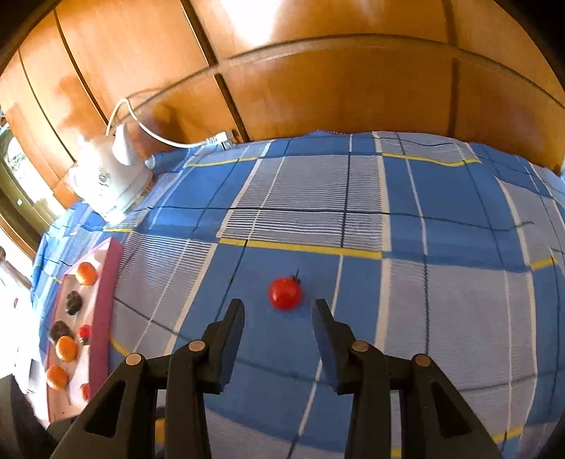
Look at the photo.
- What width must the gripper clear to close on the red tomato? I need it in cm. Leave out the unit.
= 2.7
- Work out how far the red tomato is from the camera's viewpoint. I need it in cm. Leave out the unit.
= 15.7
